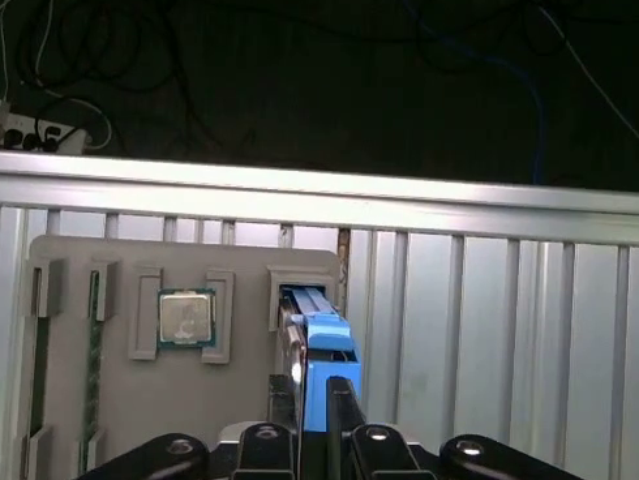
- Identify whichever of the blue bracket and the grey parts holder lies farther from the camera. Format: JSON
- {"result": "grey parts holder"}
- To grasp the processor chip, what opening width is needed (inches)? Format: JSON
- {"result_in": 1.3}
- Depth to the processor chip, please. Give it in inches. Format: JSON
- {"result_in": 13.0}
